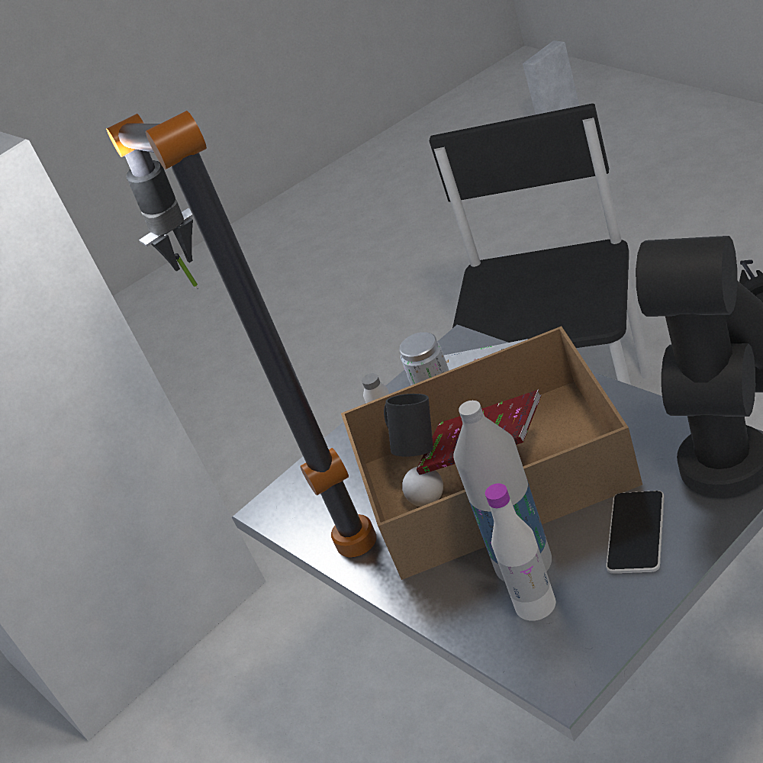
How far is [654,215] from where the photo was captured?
403.2 centimetres

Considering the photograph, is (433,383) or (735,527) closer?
(735,527)

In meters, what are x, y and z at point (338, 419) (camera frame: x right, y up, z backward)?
(-0.132, -0.116, -3.697)

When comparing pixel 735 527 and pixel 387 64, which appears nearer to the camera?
pixel 735 527

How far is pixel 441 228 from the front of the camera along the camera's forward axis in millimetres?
4396

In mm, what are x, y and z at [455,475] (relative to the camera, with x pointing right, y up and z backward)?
(122, -156, -2007)

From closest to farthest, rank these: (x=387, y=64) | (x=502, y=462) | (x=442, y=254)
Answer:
(x=502, y=462), (x=442, y=254), (x=387, y=64)

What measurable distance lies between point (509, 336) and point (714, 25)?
2.024 meters

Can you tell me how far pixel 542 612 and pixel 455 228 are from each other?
110.00 inches

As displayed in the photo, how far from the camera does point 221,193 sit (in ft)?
15.975

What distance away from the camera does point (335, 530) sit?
1945mm

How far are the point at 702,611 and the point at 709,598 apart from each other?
0.040 m

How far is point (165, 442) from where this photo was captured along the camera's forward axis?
9.475ft

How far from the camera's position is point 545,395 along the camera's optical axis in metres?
2.096

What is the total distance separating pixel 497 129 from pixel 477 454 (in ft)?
5.067

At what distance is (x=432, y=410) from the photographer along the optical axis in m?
2.070

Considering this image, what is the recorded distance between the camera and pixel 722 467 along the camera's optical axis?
178.7 centimetres
